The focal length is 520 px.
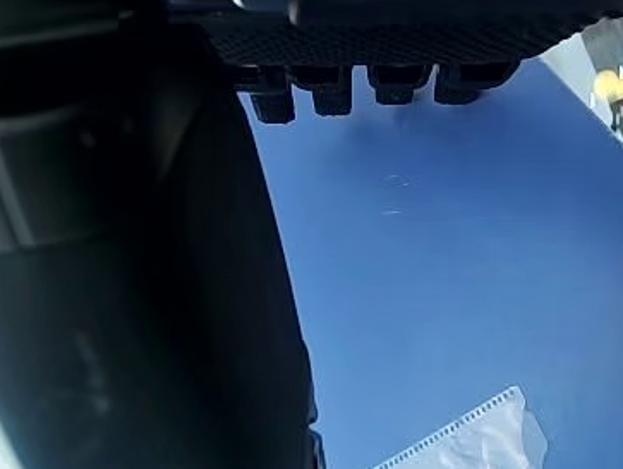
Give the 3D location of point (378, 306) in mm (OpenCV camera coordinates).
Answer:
(25, 26, 189)

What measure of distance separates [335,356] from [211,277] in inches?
5.30

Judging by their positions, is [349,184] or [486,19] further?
[349,184]

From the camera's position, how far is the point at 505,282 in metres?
0.176

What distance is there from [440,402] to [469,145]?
0.094 meters

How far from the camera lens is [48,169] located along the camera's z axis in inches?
2.03

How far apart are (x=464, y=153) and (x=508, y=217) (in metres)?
0.029

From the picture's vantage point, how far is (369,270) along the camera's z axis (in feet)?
0.630

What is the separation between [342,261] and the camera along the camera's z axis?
0.643 ft

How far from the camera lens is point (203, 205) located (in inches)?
2.45

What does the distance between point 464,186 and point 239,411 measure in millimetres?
140

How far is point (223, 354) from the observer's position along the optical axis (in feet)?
0.218

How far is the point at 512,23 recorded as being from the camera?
6.3cm

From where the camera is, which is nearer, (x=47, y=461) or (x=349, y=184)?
(x=47, y=461)

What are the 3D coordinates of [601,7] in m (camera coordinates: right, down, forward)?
(0.035, -0.028, 0.058)

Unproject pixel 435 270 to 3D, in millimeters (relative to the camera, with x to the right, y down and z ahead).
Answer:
(45, 13, 185)

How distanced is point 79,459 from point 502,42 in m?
0.076

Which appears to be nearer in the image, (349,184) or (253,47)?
(253,47)

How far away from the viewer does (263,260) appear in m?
0.076

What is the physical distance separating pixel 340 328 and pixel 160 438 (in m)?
0.130

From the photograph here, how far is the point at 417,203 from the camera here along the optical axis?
19.1 cm
